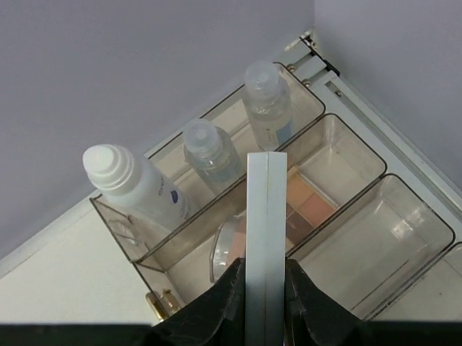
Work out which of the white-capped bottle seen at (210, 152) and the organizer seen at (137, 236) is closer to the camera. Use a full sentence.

From the camera's viewpoint, the closer of the white-capped bottle seen at (210, 152) and the organizer seen at (137, 236) is the white-capped bottle.

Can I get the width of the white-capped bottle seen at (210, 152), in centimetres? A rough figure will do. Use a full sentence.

The width of the white-capped bottle seen at (210, 152) is 4 cm.

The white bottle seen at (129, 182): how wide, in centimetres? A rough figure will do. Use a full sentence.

The white bottle seen at (129, 182) is approximately 4 cm in width.

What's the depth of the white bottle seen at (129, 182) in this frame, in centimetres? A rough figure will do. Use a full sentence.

In this image, the depth of the white bottle seen at (129, 182) is roughly 25 cm.

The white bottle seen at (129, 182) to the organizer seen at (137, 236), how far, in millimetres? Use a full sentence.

The Euclidean distance from the white bottle seen at (129, 182) to the organizer seen at (137, 236) measures 107 mm.

